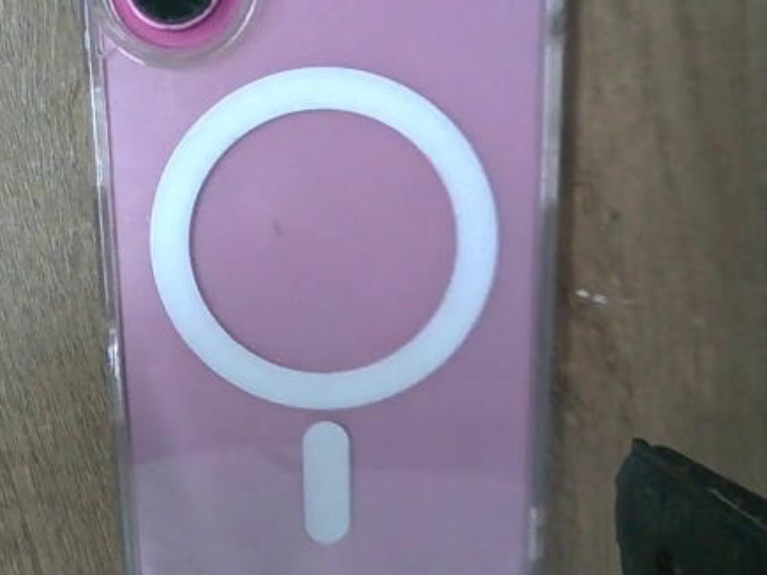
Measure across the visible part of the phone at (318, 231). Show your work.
Real span ~ 8.0 cm
Opposite edges: (101, 231), (552, 231)
Span in pixels = 552 - 101 = 451 px
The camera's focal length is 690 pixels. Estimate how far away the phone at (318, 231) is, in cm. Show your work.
Depth = focal length * real span / span in pixels = 690 * 8.0 / 451 = 12.2 cm
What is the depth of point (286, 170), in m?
0.119
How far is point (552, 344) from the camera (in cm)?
12.4
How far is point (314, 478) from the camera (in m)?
0.129
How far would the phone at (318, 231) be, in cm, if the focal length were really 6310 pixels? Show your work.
Depth = focal length * real span / span in pixels = 6310 * 8.0 / 451 = 111.9 cm
